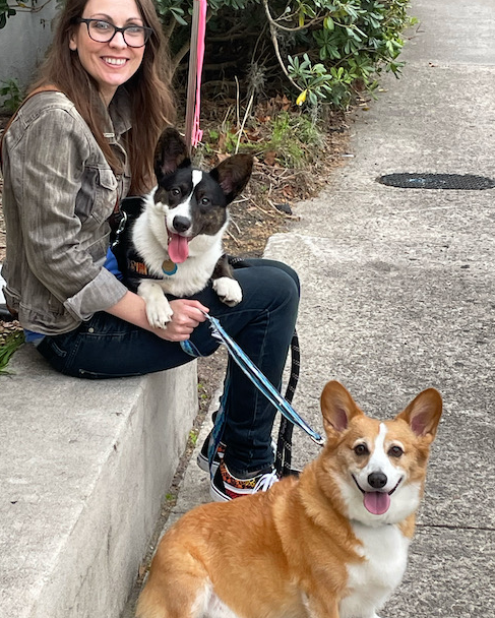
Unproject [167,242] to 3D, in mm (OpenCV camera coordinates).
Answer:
(-279, -231, 3223)

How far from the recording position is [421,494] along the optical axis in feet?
9.09

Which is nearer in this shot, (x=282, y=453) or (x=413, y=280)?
(x=282, y=453)

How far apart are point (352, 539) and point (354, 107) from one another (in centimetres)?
687

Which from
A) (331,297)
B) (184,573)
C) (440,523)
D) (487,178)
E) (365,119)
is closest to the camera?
(184,573)

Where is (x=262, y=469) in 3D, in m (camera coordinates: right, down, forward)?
(0.06, 0.60, 3.48)

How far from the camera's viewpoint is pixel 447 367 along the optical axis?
4557 mm

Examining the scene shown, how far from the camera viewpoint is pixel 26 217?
9.49ft

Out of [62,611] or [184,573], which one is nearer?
[62,611]

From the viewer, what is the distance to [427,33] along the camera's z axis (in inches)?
461

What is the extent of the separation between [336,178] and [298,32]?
4.91 ft

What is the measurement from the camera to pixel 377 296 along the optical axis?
5.32 meters

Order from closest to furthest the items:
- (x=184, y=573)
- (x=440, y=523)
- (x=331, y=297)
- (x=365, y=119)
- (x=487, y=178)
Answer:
(x=184, y=573)
(x=440, y=523)
(x=331, y=297)
(x=487, y=178)
(x=365, y=119)

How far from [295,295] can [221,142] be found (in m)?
3.68

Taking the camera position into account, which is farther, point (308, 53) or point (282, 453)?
point (308, 53)

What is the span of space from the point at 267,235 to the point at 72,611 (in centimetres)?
403

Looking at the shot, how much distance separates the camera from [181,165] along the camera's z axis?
3175 millimetres

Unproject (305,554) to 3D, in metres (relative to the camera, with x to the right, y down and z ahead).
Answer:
(0.17, 0.73, 2.74)

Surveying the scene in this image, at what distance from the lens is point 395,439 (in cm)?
267

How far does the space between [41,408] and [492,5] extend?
39.5 ft

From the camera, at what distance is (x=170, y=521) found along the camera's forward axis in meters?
3.46

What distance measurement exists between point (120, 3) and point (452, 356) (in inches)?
96.7

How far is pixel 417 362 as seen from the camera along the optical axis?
4.59m
